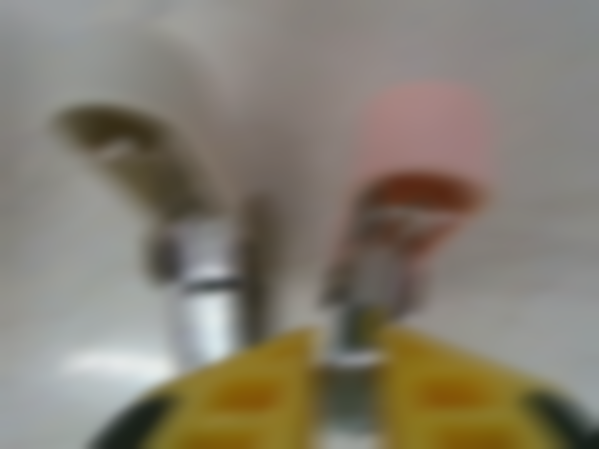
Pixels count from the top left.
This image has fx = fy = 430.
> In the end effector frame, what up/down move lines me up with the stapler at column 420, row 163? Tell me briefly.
Estimate: 5.0 cm up.
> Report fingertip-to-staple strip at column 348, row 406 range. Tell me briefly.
Estimated at 1.3 cm.
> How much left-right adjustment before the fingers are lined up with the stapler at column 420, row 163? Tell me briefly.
Around 1.0 cm right.
